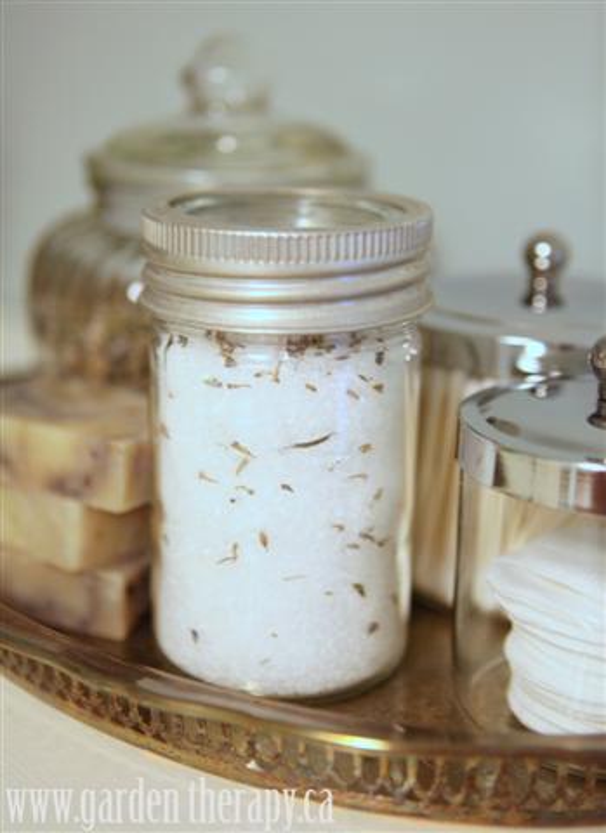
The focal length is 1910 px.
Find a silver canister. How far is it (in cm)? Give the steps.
Pixel: (480, 361)
Opposite edges: (417, 590), (553, 236)
Apparent span = √((553 - 417)² + (590 - 236)²) = 379 px
Actual span ≈ 11.1 cm
Distance = focal length × actual span / apparent span = 1910 × 11.1 / 379 = 55.9 cm
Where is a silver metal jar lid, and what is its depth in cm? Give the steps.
Pixel: (285, 259)
Opposite edges: (150, 259), (424, 259)
Apparent span = 424 - 150 = 274 px
Actual span ≈ 7.0 cm
Distance = focal length × actual span / apparent span = 1910 × 7.0 / 274 = 48.8 cm
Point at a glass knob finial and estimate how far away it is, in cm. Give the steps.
Pixel: (224, 78)
Opposite edges: (197, 51), (257, 111)
Apparent span = √((257 - 197)² + (111 - 51)²) = 85 px
Actual span ≈ 2.9 cm
Distance = focal length × actual span / apparent span = 1910 × 2.9 / 85 = 65.2 cm
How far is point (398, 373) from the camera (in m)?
0.515
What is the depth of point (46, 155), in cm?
80.2
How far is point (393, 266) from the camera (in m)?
0.496
